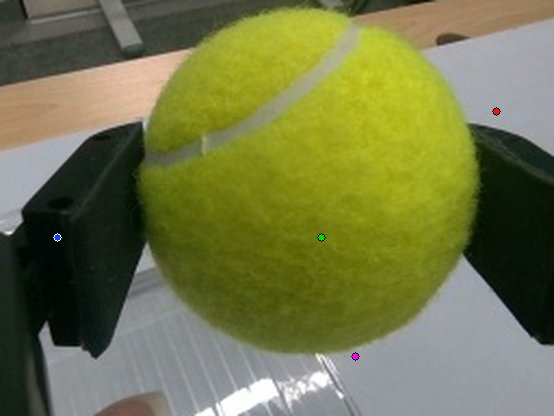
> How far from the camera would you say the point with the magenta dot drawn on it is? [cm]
25 cm
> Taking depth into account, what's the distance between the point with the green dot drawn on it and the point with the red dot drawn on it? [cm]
39 cm
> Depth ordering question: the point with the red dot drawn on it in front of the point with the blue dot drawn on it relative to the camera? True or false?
false
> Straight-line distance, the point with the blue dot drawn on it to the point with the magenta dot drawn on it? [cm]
21 cm
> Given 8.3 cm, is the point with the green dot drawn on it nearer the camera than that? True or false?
true
